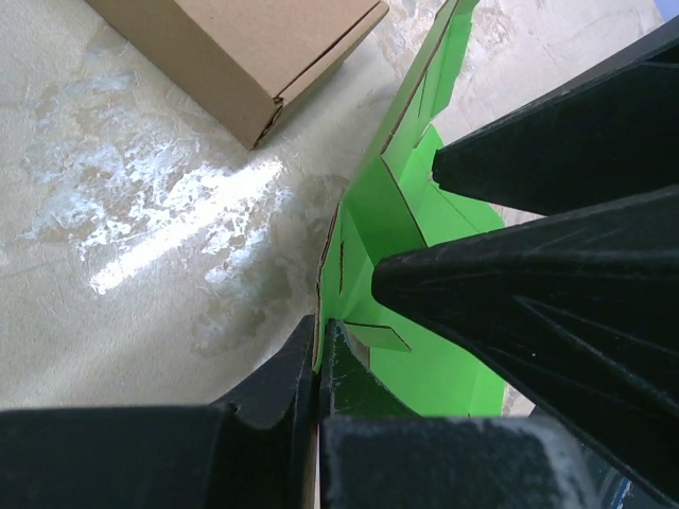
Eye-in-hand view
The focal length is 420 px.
Point (408, 480) vs point (502, 337): is the first one nearer the camera?
(A) Yes (B) No
-> A
Point (398, 72) vs point (498, 459): is the first one nearer the camera?
(A) Yes (B) No
-> B
Point (173, 68) vs point (590, 436): is the first one nearer the camera?
(A) No (B) Yes
-> A
Tell me the distance from the camera to point (611, 406).
(A) 0.17 meters (B) 0.35 meters (C) 0.04 meters (D) 0.08 meters
-> D
